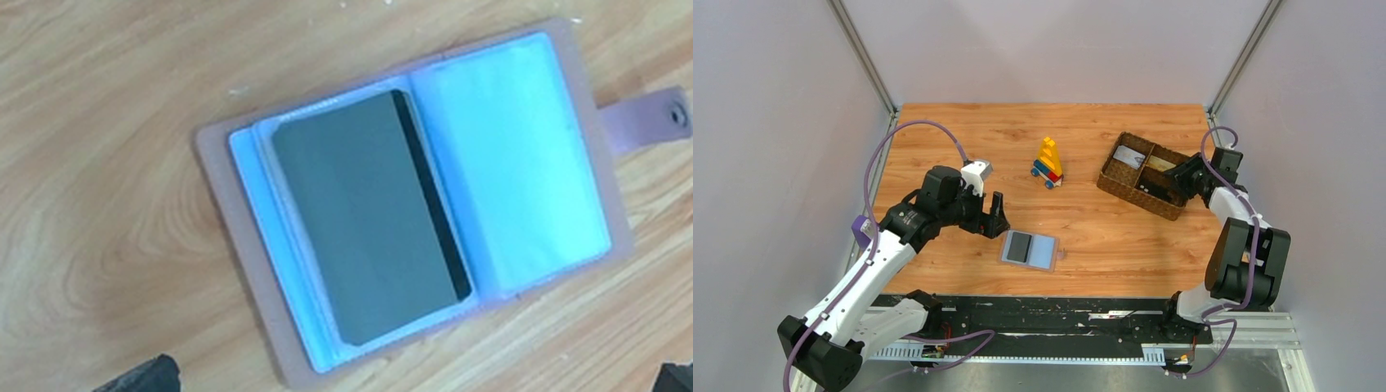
The matte grey card at (x=369, y=218) is less than 20 inches from camera, true? Format: JSON
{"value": true}
What's farther from the viewpoint: the point at (x=645, y=43) or the point at (x=50, y=89)? Format: JSON
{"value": "point at (x=645, y=43)"}
Depth comparison between the point at (x=87, y=25) and the point at (x=640, y=385): which is farther? Format: JSON
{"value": "point at (x=640, y=385)"}
What is the distance between the camera and the point at (x=536, y=271)? Report lengths in inches. Format: JSON
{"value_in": 13.0}
What's the distance to the point at (x=356, y=221) from the camera position? Report lengths in inches. Format: JSON
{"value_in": 12.4}
If I'm looking through this camera, how far away is the point at (x=288, y=87)? Report lengths in inches. Format: JSON
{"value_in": 12.6}
